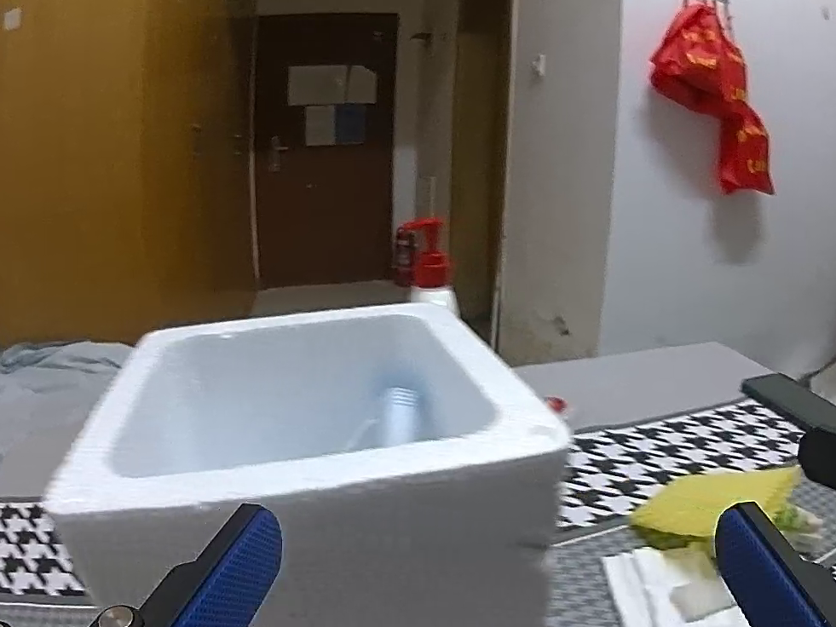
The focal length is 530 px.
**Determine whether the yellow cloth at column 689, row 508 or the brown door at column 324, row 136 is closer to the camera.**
The yellow cloth

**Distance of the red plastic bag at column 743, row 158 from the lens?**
About 55.4 inches

